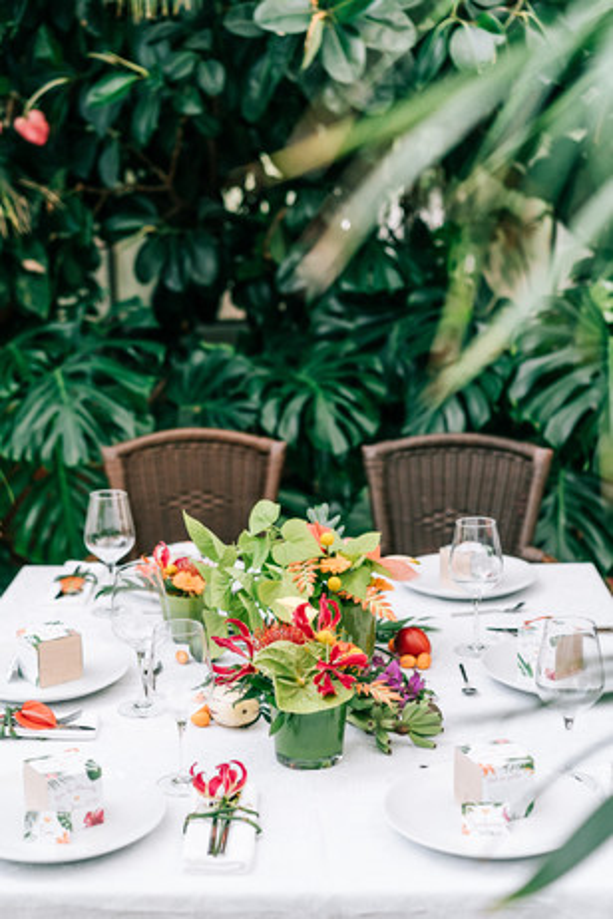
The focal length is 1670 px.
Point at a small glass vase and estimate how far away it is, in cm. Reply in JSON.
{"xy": [311, 738], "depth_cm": 218.1}
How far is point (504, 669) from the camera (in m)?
2.51
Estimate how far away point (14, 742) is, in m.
2.30
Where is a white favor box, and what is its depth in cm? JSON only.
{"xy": [62, 796], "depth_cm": 200.5}
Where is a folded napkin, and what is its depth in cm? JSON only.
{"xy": [233, 842], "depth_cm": 198.3}
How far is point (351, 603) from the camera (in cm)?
242.1
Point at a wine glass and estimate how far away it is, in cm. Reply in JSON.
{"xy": [182, 683], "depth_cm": 208.8}
